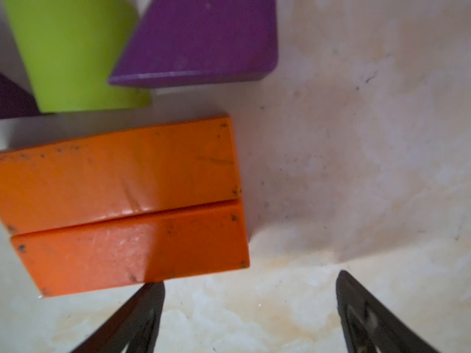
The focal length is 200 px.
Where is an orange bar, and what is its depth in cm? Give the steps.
Location: (187, 242)
Opposite edges: (26, 267), (245, 233)
Size in pixels = sqrt((245 - 26)^2 + (267 - 233)^2) = 222 px
Physical size: about 9.1 cm
Distance from the camera = focal length * physical size / size in pixels = 200 * 9.1 / 222 = 8.2 cm
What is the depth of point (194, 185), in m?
0.075
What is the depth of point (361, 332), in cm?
8.4
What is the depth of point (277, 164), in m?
0.091
